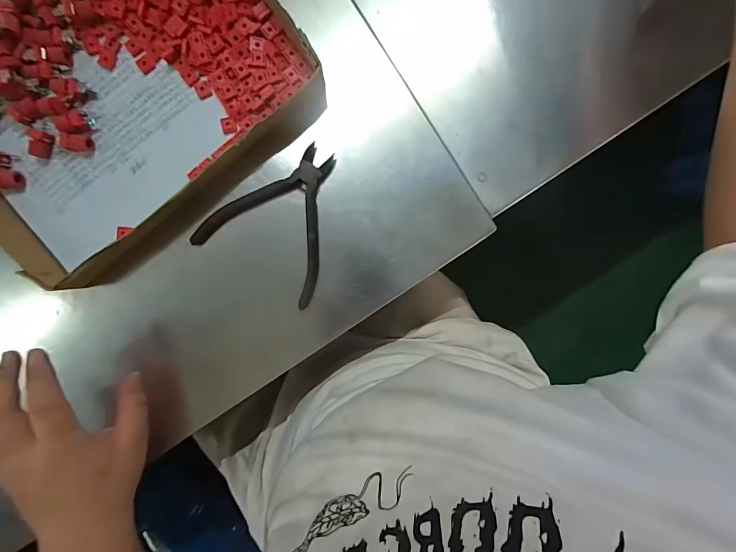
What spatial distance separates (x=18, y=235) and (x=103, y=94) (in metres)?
0.150

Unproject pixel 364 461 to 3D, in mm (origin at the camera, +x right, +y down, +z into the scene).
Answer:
(-3, 163, 303)

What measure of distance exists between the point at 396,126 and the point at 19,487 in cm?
42.7

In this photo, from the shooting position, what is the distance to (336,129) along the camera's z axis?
341mm

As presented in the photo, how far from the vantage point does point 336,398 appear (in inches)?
15.26

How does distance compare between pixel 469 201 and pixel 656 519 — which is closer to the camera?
pixel 656 519

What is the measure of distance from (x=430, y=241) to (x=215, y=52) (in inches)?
10.22

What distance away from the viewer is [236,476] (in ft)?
1.573

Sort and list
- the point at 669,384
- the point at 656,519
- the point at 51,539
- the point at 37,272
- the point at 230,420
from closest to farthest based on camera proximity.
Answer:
the point at 656,519
the point at 669,384
the point at 51,539
the point at 37,272
the point at 230,420

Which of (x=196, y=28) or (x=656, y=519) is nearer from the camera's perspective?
(x=656, y=519)

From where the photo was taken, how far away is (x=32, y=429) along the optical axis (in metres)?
0.251

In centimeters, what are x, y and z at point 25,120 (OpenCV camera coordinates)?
(-30.7, -14.0, 31.6)

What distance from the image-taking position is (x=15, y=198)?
0.332 meters

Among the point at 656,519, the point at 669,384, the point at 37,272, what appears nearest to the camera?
the point at 656,519

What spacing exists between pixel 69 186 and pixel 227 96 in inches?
6.81

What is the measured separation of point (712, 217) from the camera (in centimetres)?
29.5

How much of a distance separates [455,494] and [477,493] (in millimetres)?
15

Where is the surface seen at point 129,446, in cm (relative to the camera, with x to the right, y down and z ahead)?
(-20.0, 14.3, 29.1)

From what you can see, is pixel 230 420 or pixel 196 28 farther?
pixel 230 420

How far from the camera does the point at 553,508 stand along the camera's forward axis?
188 mm

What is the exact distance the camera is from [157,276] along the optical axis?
331 millimetres

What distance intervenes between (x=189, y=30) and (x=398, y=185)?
0.757ft

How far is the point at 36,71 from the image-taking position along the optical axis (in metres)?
0.312
